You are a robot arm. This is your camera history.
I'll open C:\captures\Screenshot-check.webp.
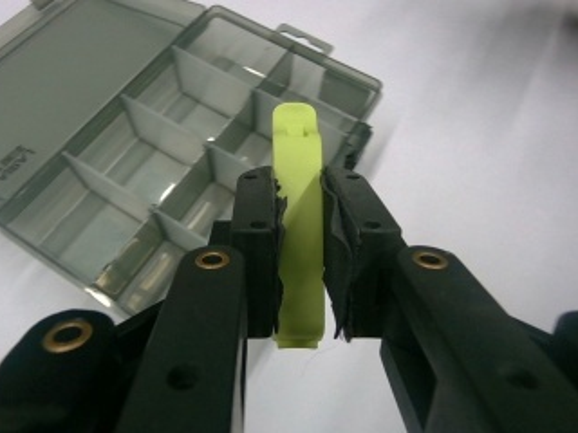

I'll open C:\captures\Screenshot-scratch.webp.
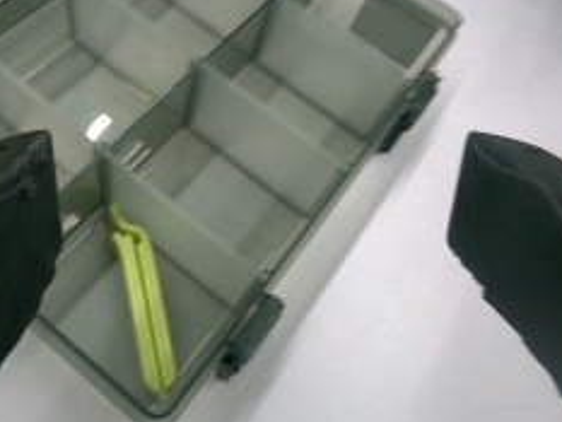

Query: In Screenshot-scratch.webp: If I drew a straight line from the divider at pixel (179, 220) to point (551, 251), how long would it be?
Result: 10.4 centimeters
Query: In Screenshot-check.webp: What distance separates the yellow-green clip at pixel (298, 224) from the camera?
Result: 10.5 centimeters
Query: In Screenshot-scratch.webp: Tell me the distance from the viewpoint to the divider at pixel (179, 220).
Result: 15.8 centimeters
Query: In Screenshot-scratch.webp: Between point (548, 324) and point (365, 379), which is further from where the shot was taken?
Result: Point (365, 379)
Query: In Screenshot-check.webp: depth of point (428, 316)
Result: 6.2 centimeters
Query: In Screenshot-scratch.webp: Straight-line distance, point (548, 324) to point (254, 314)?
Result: 8.6 centimeters
